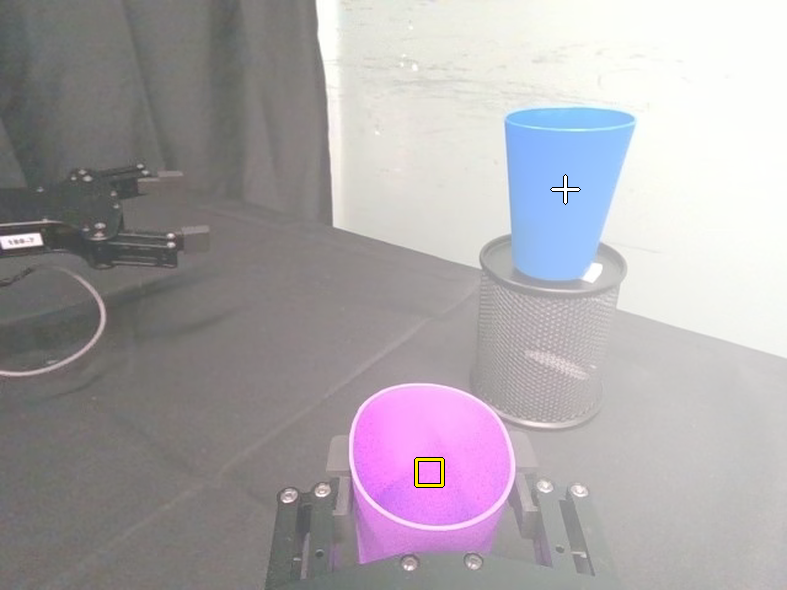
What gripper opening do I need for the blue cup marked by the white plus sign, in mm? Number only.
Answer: 52
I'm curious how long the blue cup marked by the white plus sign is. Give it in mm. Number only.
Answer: 98
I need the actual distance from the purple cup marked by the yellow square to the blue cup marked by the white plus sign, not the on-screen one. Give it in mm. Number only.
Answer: 145
